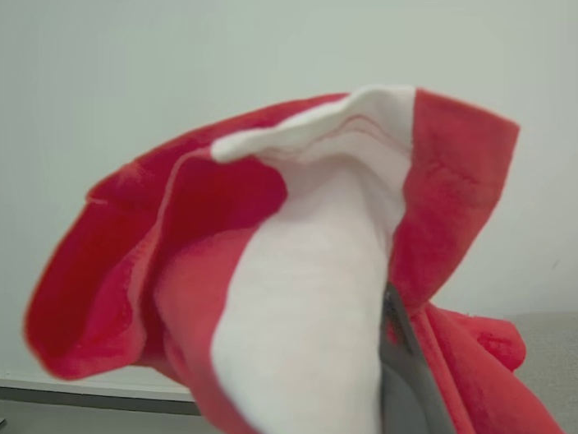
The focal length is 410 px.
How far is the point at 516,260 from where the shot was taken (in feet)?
1.803

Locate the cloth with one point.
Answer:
(306, 268)

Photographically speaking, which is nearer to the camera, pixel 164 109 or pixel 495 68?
pixel 495 68

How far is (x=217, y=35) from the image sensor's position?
0.602 m

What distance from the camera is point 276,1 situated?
0.563 meters

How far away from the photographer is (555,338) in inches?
14.58

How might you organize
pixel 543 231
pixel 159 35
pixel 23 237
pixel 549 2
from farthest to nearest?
pixel 23 237, pixel 159 35, pixel 543 231, pixel 549 2

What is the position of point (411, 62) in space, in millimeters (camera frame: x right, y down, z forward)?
(160, -203, 526)

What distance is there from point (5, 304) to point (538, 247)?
1.029 metres

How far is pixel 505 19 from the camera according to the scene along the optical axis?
47.4 centimetres

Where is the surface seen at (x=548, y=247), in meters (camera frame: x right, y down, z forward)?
(0.383, 0.041, 0.528)

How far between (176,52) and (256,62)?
11.8 centimetres

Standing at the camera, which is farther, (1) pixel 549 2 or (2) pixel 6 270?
(2) pixel 6 270

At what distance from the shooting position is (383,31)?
0.528m

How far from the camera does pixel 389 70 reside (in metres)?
0.537

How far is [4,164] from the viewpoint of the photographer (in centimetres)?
78.8

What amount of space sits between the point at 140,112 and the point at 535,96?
1.865 feet

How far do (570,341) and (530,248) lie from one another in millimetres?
209
